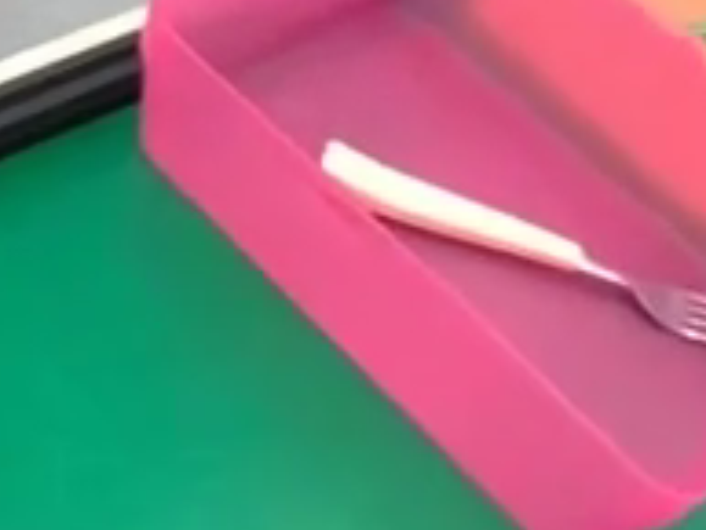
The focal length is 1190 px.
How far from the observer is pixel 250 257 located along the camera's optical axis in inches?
17.93

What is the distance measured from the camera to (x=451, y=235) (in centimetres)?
49.6

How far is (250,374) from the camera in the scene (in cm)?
42.3

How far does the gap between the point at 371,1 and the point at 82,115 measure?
154 mm

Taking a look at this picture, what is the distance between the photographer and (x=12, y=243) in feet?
1.391

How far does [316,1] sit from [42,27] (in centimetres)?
129.9

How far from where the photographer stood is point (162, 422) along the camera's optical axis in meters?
0.399

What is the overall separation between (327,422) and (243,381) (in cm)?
3.3

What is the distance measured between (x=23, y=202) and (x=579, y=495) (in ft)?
0.728

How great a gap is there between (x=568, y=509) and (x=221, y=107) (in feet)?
0.587

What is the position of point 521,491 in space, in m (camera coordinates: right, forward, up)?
(0.055, 0.409, -0.077)

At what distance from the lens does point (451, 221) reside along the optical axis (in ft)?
1.597

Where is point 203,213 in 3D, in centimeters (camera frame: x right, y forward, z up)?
(-5.9, 46.1, 2.0)

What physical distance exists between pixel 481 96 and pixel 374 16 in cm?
6.0

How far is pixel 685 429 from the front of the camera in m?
0.475

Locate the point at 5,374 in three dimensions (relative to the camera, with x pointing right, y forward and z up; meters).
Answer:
(-0.118, 0.389, -0.036)

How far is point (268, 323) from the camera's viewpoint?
44.0cm

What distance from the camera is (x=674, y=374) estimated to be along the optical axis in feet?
1.610
